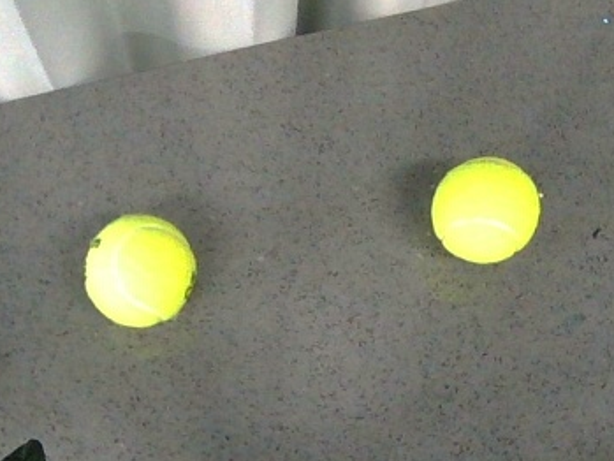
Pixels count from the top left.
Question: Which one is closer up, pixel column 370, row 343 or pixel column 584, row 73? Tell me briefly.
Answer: Closer: pixel column 370, row 343

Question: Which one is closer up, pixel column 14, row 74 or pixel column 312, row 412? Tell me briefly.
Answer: Closer: pixel column 312, row 412

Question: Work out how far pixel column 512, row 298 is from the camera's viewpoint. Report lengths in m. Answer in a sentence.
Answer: Pixel column 512, row 298 sits about 0.476 m away.

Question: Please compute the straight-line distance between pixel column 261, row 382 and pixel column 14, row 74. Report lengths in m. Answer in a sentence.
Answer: It comes to 0.291 m.

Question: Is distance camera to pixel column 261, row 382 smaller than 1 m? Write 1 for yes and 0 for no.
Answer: 1

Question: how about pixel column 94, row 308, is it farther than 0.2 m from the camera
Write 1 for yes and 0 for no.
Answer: 1

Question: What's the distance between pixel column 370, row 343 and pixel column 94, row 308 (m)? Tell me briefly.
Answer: approx 0.182 m

